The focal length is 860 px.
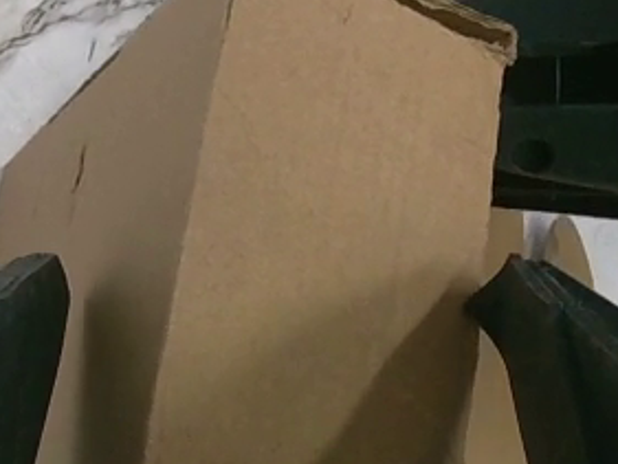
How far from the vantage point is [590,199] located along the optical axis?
0.728ft

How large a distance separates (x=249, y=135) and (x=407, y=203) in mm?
32

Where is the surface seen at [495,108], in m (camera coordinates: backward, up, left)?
(-0.163, 0.024, -0.036)

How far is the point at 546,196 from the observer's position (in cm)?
22.9

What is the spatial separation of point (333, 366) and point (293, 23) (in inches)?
2.20

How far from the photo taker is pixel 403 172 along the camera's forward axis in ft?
0.49

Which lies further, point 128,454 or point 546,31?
point 546,31

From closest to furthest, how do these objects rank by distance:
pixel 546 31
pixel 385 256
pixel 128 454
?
pixel 128 454 → pixel 385 256 → pixel 546 31

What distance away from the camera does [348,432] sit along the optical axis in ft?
0.45

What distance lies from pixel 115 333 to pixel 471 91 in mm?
78

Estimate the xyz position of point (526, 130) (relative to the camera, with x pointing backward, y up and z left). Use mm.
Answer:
(-198, 24, -50)

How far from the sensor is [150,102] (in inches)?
6.24

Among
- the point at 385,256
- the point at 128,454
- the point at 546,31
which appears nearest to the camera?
the point at 128,454

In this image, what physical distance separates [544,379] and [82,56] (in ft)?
0.77

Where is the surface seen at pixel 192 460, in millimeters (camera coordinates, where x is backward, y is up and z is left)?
(-123, -32, 16)

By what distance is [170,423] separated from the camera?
12.1cm

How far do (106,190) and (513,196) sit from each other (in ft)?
0.38

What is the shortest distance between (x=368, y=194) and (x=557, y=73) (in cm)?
9.2

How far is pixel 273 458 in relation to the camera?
5.13 inches

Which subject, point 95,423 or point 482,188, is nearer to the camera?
point 95,423

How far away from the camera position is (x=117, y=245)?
15.4 centimetres

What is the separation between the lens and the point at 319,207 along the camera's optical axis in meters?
0.14
